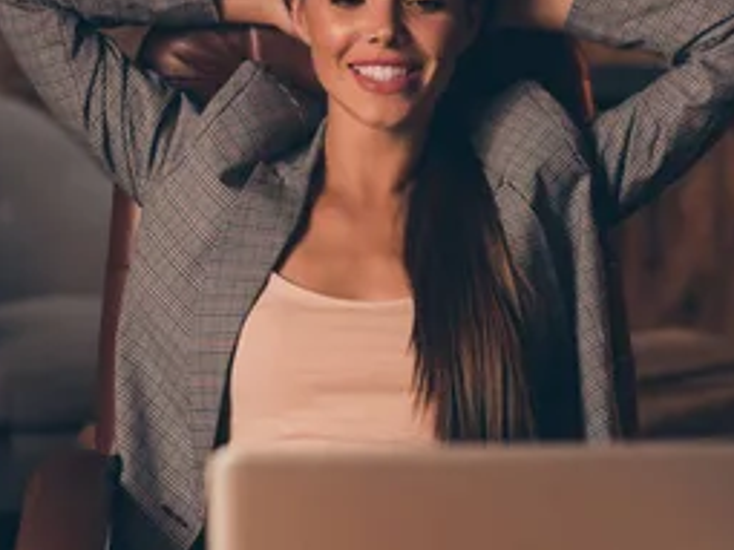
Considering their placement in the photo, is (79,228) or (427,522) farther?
(79,228)

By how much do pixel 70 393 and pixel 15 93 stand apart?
1.24m

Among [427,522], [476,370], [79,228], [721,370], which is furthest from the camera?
[79,228]

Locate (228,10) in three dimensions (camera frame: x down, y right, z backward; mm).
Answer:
(-269, -140, -2305)

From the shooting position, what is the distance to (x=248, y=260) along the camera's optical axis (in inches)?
86.3

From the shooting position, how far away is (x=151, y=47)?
7.72 ft

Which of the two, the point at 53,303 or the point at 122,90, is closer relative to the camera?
the point at 122,90

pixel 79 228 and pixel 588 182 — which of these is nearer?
pixel 588 182

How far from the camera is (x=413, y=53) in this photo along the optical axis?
7.06 ft

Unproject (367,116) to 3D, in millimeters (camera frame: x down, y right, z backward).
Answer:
(-152, 0, -2170)

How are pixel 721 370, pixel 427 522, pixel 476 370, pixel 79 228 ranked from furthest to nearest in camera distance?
pixel 79 228 > pixel 721 370 > pixel 476 370 > pixel 427 522

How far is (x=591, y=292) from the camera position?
2.18m

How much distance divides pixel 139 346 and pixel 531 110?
0.45 metres

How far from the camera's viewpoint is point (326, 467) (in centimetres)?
112

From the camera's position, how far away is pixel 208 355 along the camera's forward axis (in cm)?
217

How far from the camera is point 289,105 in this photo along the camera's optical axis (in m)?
2.28

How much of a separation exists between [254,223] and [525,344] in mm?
290

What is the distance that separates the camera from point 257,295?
2.20 m

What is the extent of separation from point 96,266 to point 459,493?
326cm

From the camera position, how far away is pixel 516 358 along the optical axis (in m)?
2.13

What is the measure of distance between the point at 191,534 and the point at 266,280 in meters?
0.26

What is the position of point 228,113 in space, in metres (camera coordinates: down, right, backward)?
(-0.16, -0.14, -2.23)

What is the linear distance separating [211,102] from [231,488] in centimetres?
117
